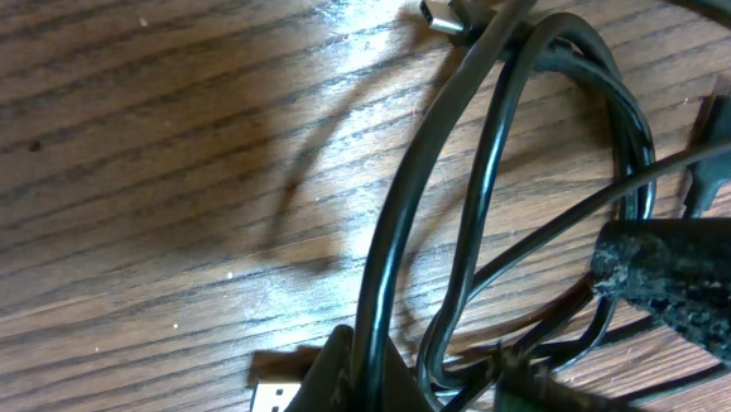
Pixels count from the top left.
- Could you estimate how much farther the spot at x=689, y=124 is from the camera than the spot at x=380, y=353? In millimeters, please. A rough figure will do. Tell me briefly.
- By about 55 millimetres.
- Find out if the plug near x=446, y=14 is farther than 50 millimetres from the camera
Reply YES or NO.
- YES.
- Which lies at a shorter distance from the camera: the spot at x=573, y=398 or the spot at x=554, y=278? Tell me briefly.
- That would be the spot at x=573, y=398.
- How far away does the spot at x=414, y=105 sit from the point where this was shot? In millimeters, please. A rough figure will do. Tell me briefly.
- Depth: 97 millimetres.
